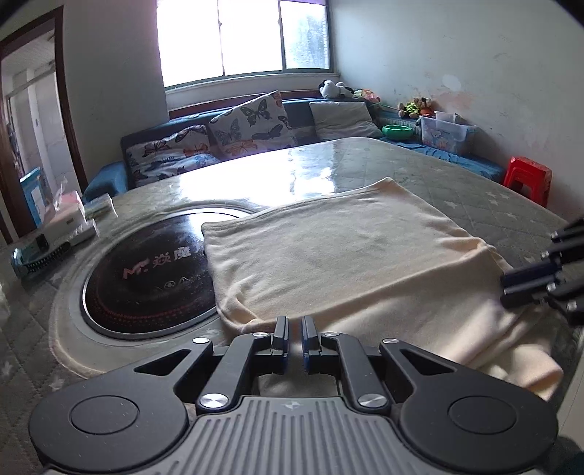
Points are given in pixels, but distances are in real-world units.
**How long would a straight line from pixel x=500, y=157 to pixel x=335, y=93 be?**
1557 mm

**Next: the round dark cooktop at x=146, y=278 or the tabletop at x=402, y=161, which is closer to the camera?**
The round dark cooktop

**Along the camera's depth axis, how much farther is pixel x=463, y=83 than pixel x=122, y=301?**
1230 mm

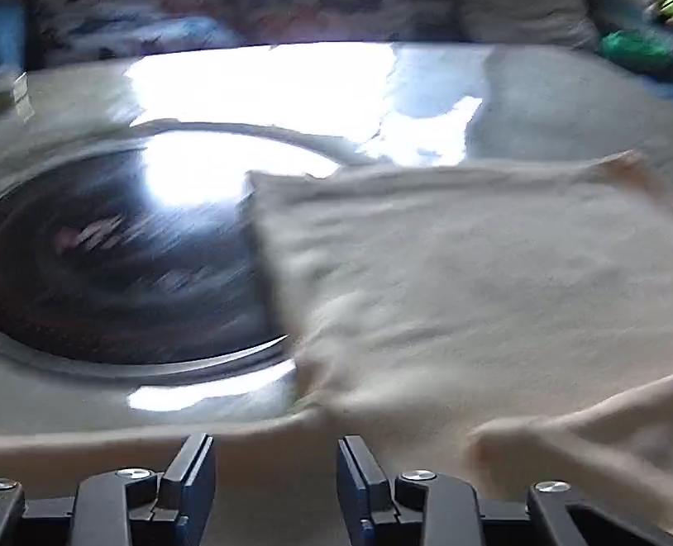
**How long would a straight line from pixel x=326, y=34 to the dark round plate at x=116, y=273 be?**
1784 mm

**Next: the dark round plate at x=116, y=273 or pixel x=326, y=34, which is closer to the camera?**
The dark round plate at x=116, y=273

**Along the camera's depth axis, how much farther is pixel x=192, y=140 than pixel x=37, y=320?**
163 mm

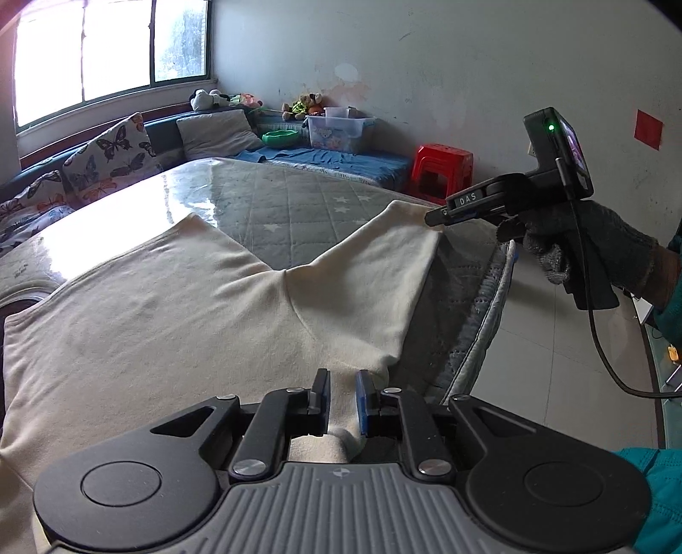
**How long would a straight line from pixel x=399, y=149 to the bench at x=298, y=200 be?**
1815 mm

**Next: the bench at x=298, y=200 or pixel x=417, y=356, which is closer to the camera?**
Pixel x=417, y=356

